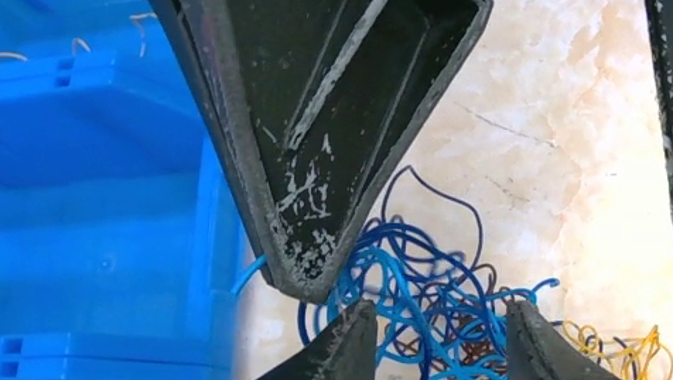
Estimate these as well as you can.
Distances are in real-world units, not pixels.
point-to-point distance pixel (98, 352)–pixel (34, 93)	0.150 m
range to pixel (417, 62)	0.145 m
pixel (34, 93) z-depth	0.365 m
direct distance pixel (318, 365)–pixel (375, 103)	0.066 m
